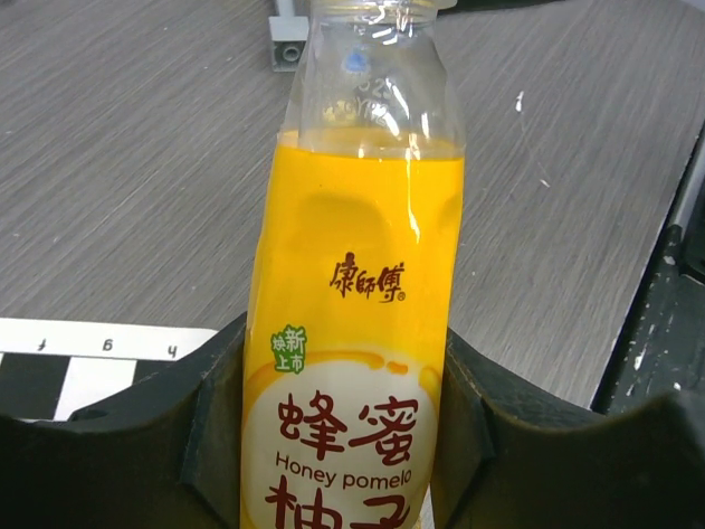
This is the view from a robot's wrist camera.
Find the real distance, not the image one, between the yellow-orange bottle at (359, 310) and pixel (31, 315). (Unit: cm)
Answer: Roughly 27.5cm.
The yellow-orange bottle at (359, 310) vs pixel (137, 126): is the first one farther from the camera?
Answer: No.
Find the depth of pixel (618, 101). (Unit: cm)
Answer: Roughly 45.1cm.
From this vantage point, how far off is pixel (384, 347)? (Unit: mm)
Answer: Roughly 90mm.
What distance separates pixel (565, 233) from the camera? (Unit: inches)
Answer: Roughly 14.6in.
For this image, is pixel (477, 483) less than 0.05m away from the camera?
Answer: No.
